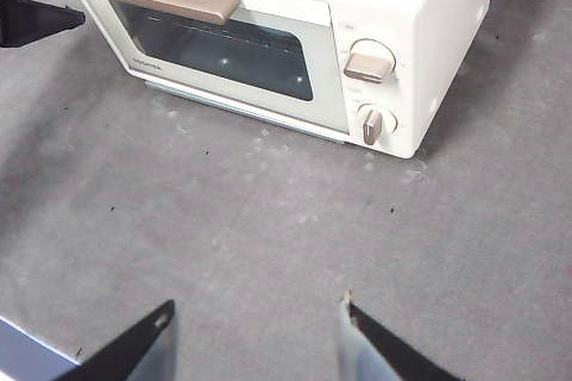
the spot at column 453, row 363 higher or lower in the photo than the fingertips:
Lower.
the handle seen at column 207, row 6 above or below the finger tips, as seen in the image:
Above.
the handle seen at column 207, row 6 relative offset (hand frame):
39 mm left, 69 mm up, 340 mm forward.
